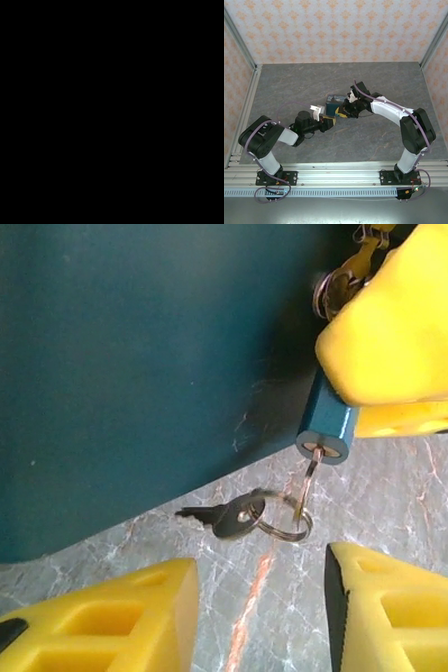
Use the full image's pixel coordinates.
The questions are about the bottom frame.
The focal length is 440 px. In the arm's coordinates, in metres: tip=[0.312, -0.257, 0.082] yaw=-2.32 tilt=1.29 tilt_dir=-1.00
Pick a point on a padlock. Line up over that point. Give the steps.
Padlock: at (327, 427)
Going straight down, the gripper lands at: (112, 638)
Error right in the picture ≈ -0.010 m, after correcting for the viewing angle (in raw pixels, the point is right of the landing spot)
Error up in the picture ≈ 0.014 m
Picture right, in the arm's axes = (cos(yaw), sin(yaw)) = (cos(-2.32), sin(-2.32)) = (-0.681, -0.732)
Picture up, in the arm's axes = (-sin(yaw), cos(yaw)) = (0.732, -0.681)
Move = error right * picture right + error up * picture up = -0.010 * (-0.681, -0.732) + 0.014 * (0.732, -0.681) = (0.017, -0.002) m
Target = tip + move = (0.312, -0.257) + (0.017, -0.002) = (0.329, -0.259) m
Distance to move = sqrt(0.017^2 + (-0.002)^2) = 0.017 m
Lined up to begin with (within 0.02 m)? 0.017 < 0.02, so yes
